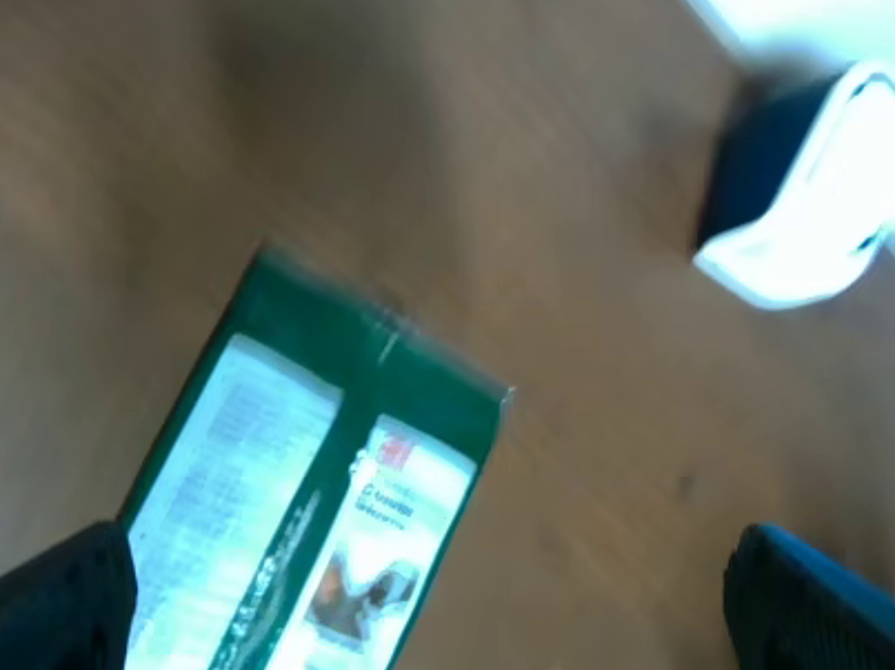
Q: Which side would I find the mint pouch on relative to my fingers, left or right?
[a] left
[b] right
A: [a]
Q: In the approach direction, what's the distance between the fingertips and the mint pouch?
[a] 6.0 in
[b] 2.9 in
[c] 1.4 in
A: [a]
